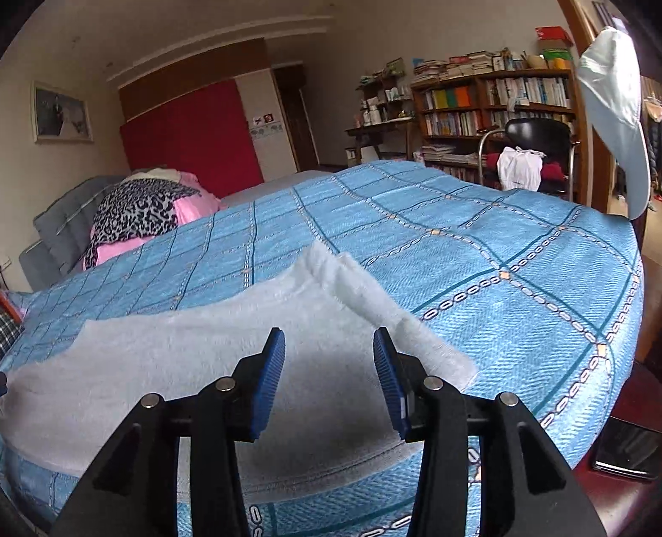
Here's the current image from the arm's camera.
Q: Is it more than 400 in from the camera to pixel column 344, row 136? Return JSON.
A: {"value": false}
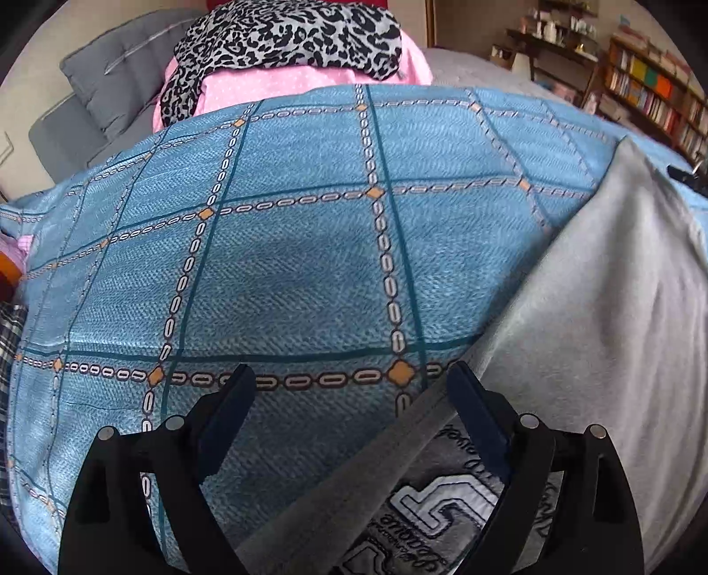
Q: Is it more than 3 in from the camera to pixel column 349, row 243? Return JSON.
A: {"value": true}
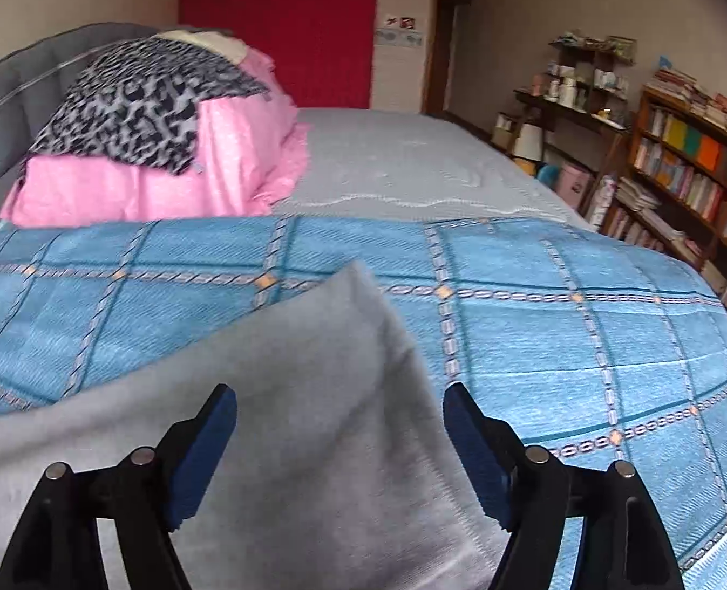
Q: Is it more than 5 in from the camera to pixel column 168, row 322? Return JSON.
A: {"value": true}
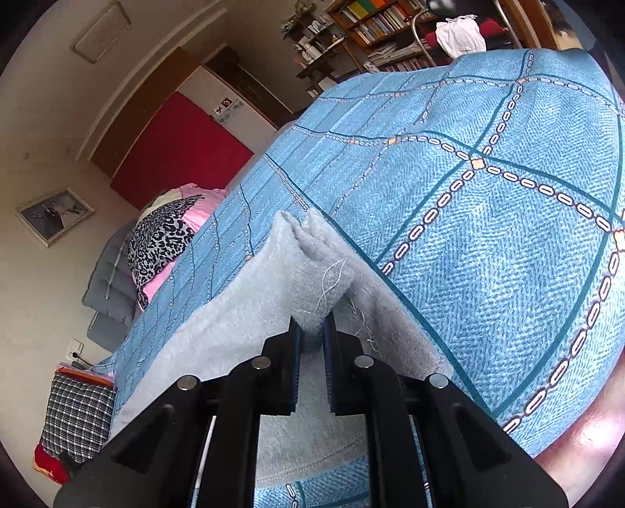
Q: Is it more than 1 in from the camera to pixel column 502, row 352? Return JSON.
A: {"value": true}
